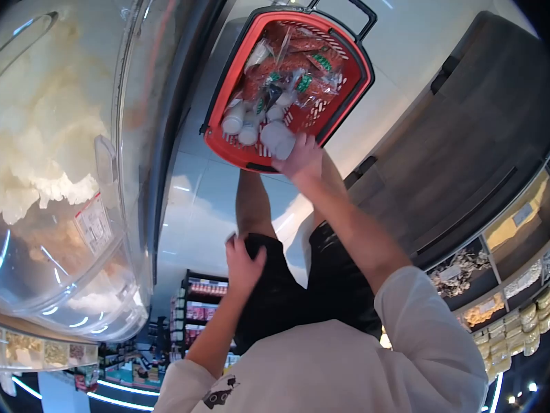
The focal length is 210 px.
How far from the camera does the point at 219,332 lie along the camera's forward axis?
1.207 feet

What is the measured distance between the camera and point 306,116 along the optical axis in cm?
62.4

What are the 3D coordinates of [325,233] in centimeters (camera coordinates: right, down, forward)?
(13.1, 6.9, 53.7)

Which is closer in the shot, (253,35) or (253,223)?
(253,35)

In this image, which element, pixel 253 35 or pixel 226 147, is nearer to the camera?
pixel 253 35

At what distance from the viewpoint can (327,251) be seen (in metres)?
0.523

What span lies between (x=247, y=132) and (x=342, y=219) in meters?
0.408

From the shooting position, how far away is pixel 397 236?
30.99 inches

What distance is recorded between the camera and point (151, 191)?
1.184ft

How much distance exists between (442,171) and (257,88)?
2.407 feet

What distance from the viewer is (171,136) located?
0.714m

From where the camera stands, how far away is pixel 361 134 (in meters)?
1.000

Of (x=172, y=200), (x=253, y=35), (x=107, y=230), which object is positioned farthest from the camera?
(x=172, y=200)

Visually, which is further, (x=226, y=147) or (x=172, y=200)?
(x=172, y=200)

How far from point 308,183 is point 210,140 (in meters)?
0.290

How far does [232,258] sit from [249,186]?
31.1 cm

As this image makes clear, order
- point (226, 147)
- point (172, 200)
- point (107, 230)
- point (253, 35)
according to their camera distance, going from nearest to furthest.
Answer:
point (107, 230) < point (253, 35) < point (226, 147) < point (172, 200)

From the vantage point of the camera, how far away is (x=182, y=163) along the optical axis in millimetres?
996

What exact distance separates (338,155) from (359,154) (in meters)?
0.125

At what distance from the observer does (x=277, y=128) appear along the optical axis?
0.534 meters

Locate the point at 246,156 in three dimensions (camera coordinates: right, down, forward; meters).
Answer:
(-0.089, -0.155, 0.646)

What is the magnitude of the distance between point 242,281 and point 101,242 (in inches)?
12.62

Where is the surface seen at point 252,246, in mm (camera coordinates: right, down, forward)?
(-56, 101, 526)
